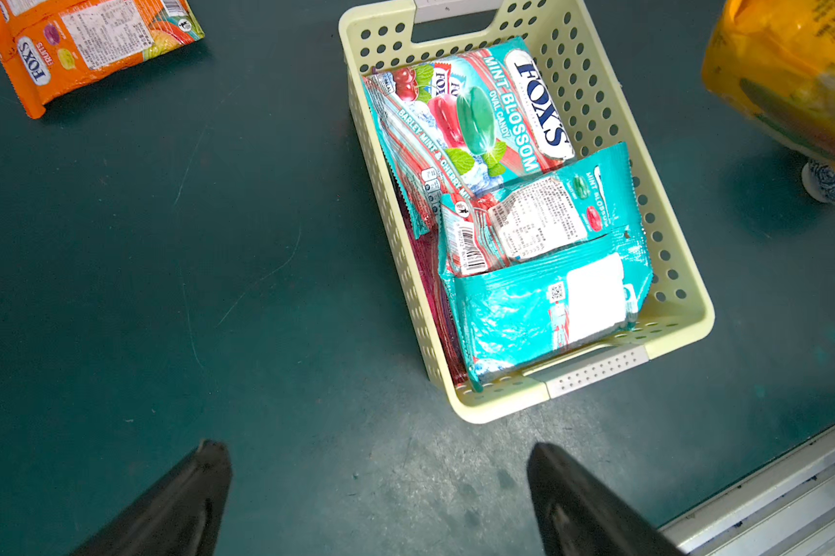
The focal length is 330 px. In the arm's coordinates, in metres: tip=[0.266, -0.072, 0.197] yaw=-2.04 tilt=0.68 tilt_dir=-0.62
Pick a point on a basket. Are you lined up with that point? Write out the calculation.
Basket: at (554, 25)
Spot straight below the gripper: (353, 387)
Offset right in the image ≈ 0.175 m
Offset up in the image ≈ 0.298 m
Image right, in the arm's axes = (cos(yaw), sin(yaw)) = (cos(-2.04), sin(-2.04)) = (-0.452, -0.892)
Image up, in the arm's axes = (-sin(yaw), cos(yaw)) = (0.892, -0.452)
Move = offset right × image right + offset up × image up = 0.175 × (-0.452, -0.892) + 0.298 × (0.892, -0.452) = (0.187, -0.291) m
Goal = tip + move = (0.266, -0.072) + (0.187, -0.291) = (0.453, -0.363) m
Length of the move = √(0.187² + (-0.291)²) = 0.346 m
Lined up (within 0.02 m)? 0.346 ≥ 0.02, so no
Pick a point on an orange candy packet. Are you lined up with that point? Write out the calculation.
Orange candy packet: at (66, 41)
Spot straight below the gripper: (353, 387)
Offset right in the image ≈ -0.251 m
Offset up in the image ≈ 0.273 m
Image right, in the arm's axes = (cos(yaw), sin(yaw)) = (cos(-2.04), sin(-2.04)) = (-0.452, -0.892)
Image up, in the arm's axes = (-sin(yaw), cos(yaw)) = (0.892, -0.452)
Move = offset right × image right + offset up × image up = -0.251 × (-0.452, -0.892) + 0.273 × (0.892, -0.452) = (0.357, 0.100) m
Goal = tip + move = (0.266, -0.072) + (0.357, 0.100) = (0.623, 0.028) m
Length of the move = √(0.357² + 0.100²) = 0.371 m
Lined up (within 0.02 m)? 0.371 ≥ 0.02, so no
